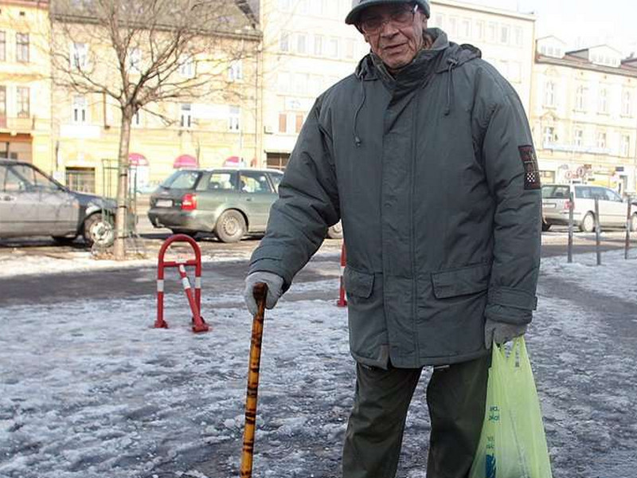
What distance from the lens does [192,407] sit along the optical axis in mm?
4538

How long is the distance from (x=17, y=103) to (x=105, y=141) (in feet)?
17.0

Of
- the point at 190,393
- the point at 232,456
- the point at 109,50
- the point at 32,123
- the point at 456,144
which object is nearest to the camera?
the point at 456,144

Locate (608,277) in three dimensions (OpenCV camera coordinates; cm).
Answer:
(451, 60, 1124)

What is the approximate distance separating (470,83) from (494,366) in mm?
1041

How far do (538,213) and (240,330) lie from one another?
4598mm

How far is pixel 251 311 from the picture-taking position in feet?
8.94

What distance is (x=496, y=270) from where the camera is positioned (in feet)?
8.41

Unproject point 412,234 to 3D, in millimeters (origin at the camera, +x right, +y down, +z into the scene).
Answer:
(337, -16, 2599)

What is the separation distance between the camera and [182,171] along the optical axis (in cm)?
1629

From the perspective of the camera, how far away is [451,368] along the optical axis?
2.66 meters

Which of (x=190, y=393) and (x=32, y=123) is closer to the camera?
(x=190, y=393)

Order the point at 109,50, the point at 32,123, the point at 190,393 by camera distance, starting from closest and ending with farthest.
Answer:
the point at 190,393, the point at 109,50, the point at 32,123

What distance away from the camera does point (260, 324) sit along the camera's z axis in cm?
272

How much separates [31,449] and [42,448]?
54 mm

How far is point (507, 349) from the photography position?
2.76 m

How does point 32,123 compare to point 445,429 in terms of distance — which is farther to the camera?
point 32,123

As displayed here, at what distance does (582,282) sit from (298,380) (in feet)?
22.5

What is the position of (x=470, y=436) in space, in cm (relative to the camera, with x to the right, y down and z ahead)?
(56, 72, 266)

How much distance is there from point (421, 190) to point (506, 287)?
450mm

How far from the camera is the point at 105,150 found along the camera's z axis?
42.3m

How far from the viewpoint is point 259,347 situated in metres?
2.71
